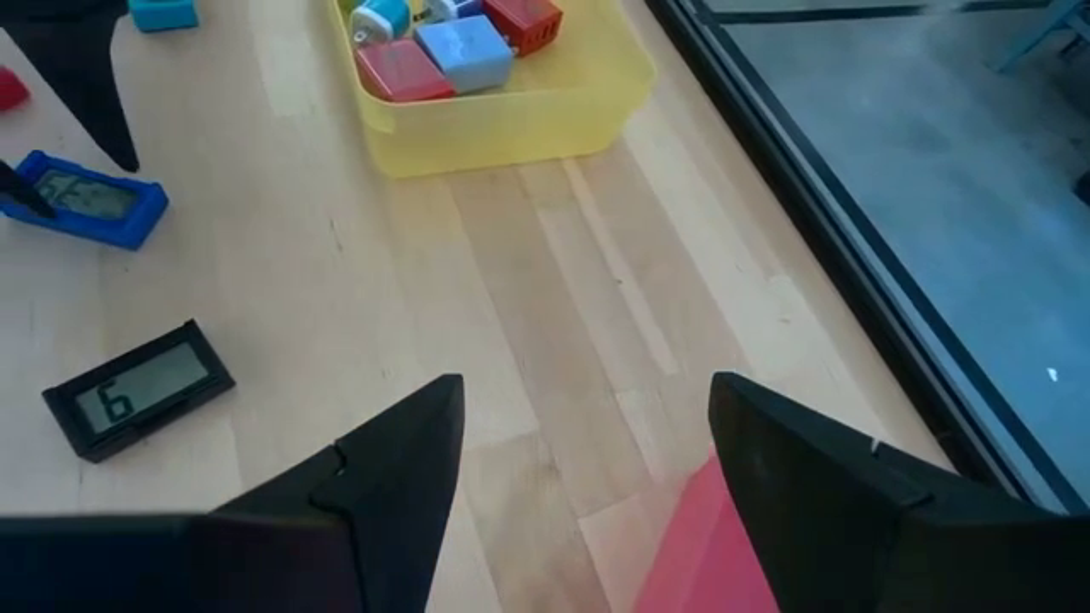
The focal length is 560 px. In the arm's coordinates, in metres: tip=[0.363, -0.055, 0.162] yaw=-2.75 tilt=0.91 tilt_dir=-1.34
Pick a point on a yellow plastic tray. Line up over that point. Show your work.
Yellow plastic tray: pixel (557, 111)
Going straight down, the gripper lands at: (486, 532)
Gap right in the image ≈ 0.024 m
Gap up in the image ≈ 0.233 m
Image right, in the arm's axes = (cos(yaw), sin(yaw)) = (cos(-2.75), sin(-2.75)) = (-0.924, -0.382)
Image up, in the arm's axes = (-sin(yaw), cos(yaw)) = (0.382, -0.924)
Move = gap right × image right + gap up × image up = 0.024 × (-0.924, -0.382) + 0.233 × (0.382, -0.924) = (0.067, -0.224) m
Target = tip + move = (0.363, -0.055) + (0.067, -0.224) = (0.430, -0.279) m
Distance to move = √(0.067² + (-0.224)²) = 0.234 m
Lined up already (within 0.02 m)? 0.234 ≥ 0.02, so no
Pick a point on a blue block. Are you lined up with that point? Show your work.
Blue block: pixel (464, 43)
Going straight down, the gripper lands at: (486, 532)
Gap right in the image ≈ -0.038 m
Gap up in the image ≈ 0.304 m
Image right, in the arm's axes = (cos(yaw), sin(yaw)) = (cos(-2.75), sin(-2.75)) = (-0.924, -0.382)
Image up, in the arm's axes = (-sin(yaw), cos(yaw)) = (0.382, -0.924)
Move = gap right × image right + gap up × image up = -0.038 × (-0.924, -0.382) + 0.304 × (0.382, -0.924) = (0.151, -0.266) m
Target = tip + move = (0.363, -0.055) + (0.151, -0.266) = (0.514, -0.321) m
Distance to move = √(0.151² + (-0.266)²) = 0.306 m
Lined up (within 0.02 m)? 0.306 ≥ 0.02, so no
